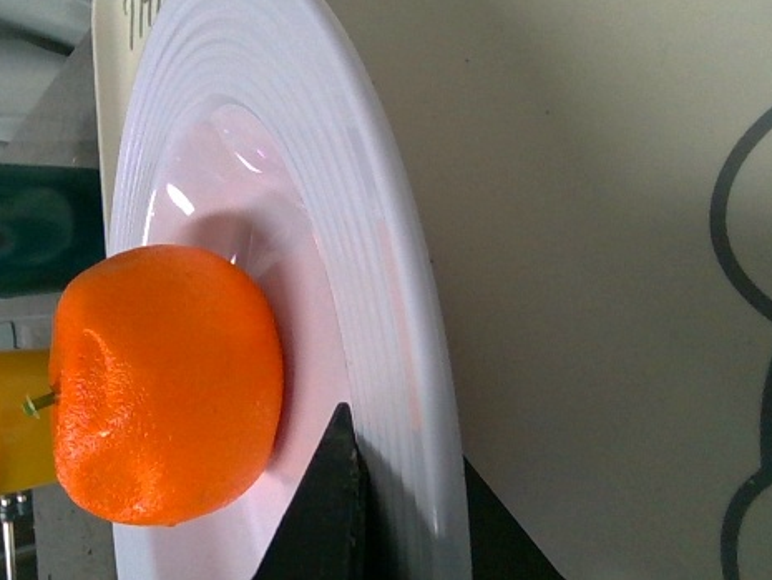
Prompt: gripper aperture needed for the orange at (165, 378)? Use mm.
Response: 57 mm or so.

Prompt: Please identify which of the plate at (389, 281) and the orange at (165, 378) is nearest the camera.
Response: The plate, I think.

